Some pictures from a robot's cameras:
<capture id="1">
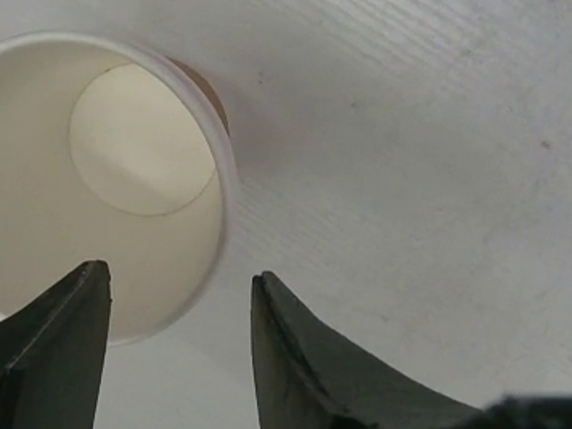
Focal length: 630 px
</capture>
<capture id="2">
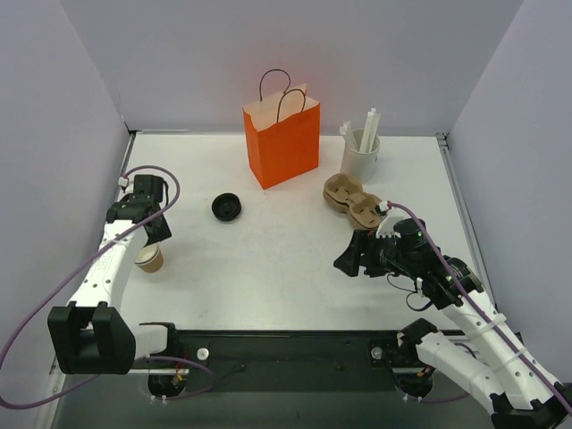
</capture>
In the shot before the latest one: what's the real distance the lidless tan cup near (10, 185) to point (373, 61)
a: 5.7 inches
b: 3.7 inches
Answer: a
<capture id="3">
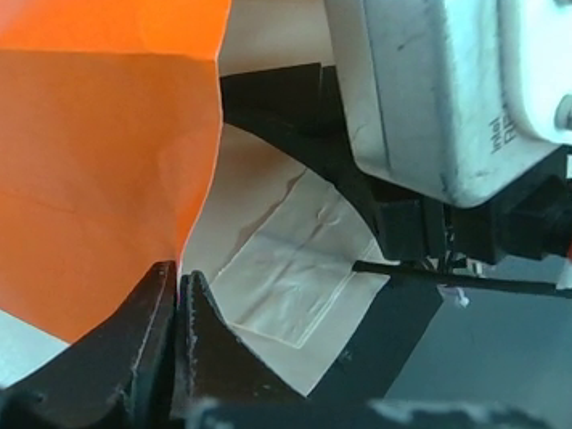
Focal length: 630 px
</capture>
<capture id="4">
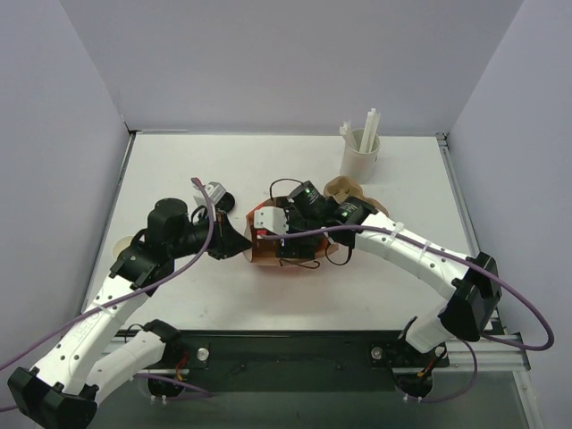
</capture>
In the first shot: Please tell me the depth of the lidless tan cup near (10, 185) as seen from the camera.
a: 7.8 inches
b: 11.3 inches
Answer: a
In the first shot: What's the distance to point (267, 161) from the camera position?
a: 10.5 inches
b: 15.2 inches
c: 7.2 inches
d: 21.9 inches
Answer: a
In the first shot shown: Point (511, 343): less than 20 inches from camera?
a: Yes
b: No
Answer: a
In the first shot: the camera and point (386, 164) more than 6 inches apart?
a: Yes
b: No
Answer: a
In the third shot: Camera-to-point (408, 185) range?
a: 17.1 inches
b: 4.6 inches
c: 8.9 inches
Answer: b
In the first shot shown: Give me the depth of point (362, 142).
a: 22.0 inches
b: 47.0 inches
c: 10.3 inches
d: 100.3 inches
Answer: c
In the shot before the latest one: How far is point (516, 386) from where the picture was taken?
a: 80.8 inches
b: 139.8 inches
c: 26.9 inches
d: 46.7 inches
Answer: c
